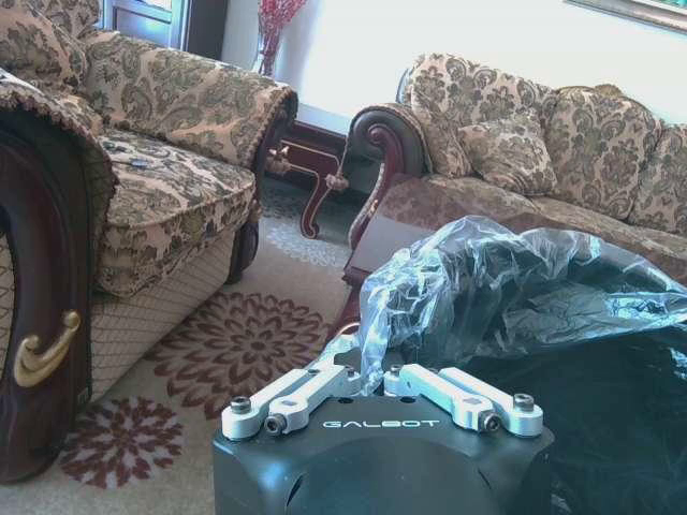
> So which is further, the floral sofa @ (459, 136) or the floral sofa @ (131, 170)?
the floral sofa @ (459, 136)
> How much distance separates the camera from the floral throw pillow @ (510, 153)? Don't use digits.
one hundred ninety centimetres
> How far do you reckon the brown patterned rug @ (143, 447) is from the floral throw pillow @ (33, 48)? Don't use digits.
ninety centimetres
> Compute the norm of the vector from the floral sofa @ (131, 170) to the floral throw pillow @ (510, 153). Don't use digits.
one hundred sixty-one centimetres
